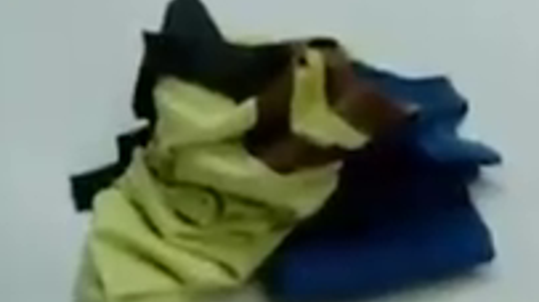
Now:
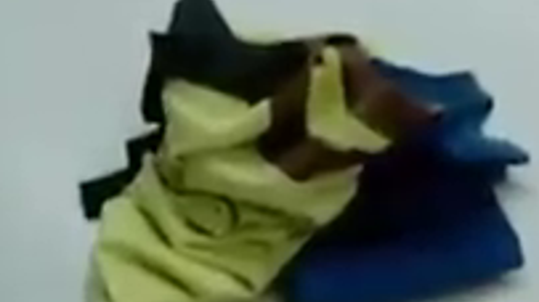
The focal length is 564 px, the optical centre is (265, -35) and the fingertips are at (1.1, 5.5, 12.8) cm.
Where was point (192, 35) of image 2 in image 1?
[183, 36]
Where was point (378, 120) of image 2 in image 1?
[358, 119]
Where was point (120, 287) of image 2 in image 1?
[112, 274]
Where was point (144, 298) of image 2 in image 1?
[135, 284]
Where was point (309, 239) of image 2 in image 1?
[291, 231]
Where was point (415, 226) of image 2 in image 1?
[392, 220]
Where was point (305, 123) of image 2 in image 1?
[289, 120]
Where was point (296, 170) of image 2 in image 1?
[279, 165]
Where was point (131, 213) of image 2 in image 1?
[122, 204]
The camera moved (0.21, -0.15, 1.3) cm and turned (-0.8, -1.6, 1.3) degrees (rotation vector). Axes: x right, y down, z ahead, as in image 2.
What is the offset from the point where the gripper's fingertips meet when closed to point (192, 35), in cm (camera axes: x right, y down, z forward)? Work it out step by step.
Same point in image 1: (183, 36)
Lens distortion: small
Without the rotation = (183, 36) rotated by (0.8, 1.6, -1.3) degrees = (201, 29)
Shift in x = 201 − 192 = 9 px, too small to triangulate
Estimated depth ≈ 25.5 cm
Right of the camera = (x − centre x) × depth ÷ focal length = (192 − 265) × 25.5 ÷ 564 = -3.3 cm
Down from the camera = (y − centre y) × depth ÷ focal length = (35 − (-35)) × 25.5 ÷ 564 = 3.2 cm
Offset = (right, down, depth) − fingertips = (-3.3, 3.2, 25.5) − (1.1, 5.5, 12.8) = (-4.4, -2.3, 12.7) cm
Would closing now pinch that exact spot? no
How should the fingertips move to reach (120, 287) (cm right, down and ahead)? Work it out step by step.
Same point in image 1: (112, 274)
Lens distortion: too large to triangulate
Estimated depth ≈ 19.1 cm
Right of the camera ≈ -5.7 cm
Down from the camera ≈ 12.7 cm
Offset = (right, down, depth) − fingertips = (-5.7, 12.7, 19.1) − (1.1, 5.5, 12.8) = (-6.8, 7.2, 6.3) cm
Would closing now pinch that exact spot? no
